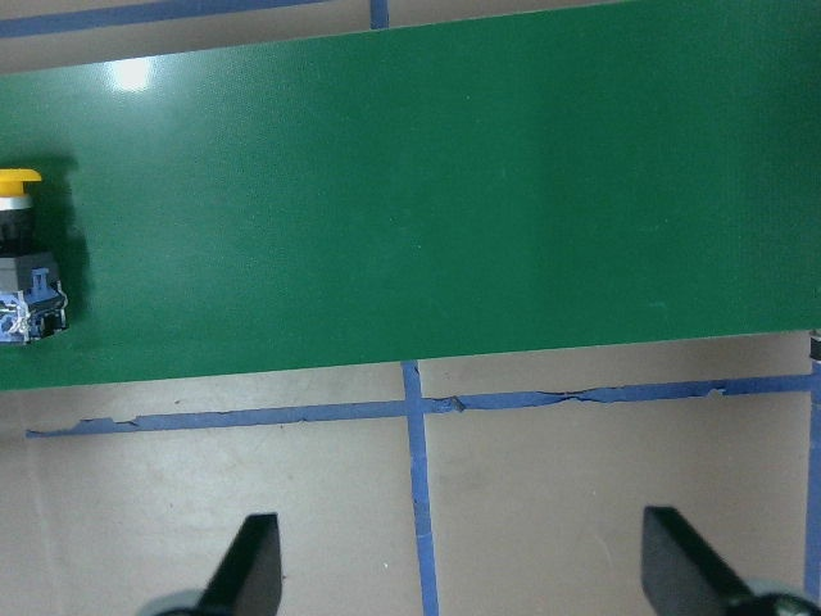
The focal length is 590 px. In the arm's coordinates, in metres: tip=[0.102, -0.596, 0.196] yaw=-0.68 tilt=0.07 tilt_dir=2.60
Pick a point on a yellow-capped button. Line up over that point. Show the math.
Yellow-capped button: at (13, 179)
Spot straight below the gripper: (457, 371)
Offset right in the picture ~ -0.200 m
Offset up in the picture ~ 0.109 m
Picture right, in the arm's axes = (cos(yaw), sin(yaw)) = (cos(-0.68), sin(-0.68)) = (0.778, -0.629)
Picture up, in the arm's axes = (-sin(yaw), cos(yaw)) = (0.629, 0.778)
Move = offset right * picture right + offset up * picture up = -0.200 * (0.778, -0.629) + 0.109 * (0.629, 0.778) = (-0.087, 0.211) m
Goal = tip + move = (0.102, -0.596) + (-0.087, 0.211) = (0.015, -0.385) m
Distance to move = sqrt((-0.087)**2 + 0.211**2) = 0.228 m
Lined up to begin with (within 0.02 m)? 0.228 >= 0.02, so no
